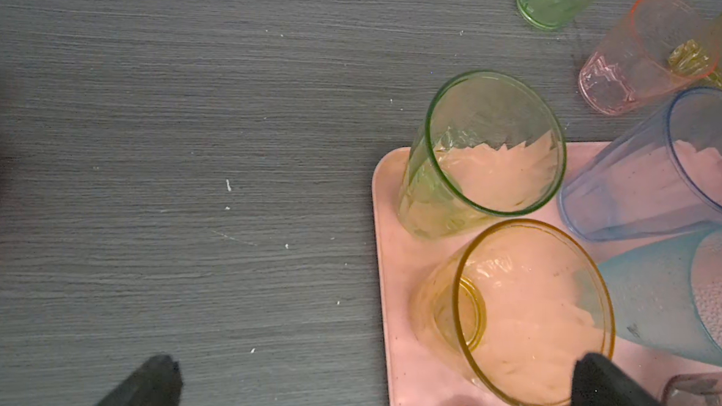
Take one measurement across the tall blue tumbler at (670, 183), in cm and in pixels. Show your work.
Physical span ≈ 7.9 cm
Edge pixels: (657, 110), (680, 233)
Span in pixels = √((680 − 657)² + (233 − 110)²) = 125 px
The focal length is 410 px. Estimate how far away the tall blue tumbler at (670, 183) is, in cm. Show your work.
Depth = focal length × physical span ÷ span in pixels = 410 × 7.9 ÷ 125 = 25.9 cm
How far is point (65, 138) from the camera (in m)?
0.331
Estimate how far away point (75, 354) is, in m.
0.280
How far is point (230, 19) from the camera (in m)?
0.397
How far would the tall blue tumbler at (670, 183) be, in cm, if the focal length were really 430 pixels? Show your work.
Depth = focal length × physical span ÷ span in pixels = 430 × 7.9 ÷ 125 = 27.2 cm
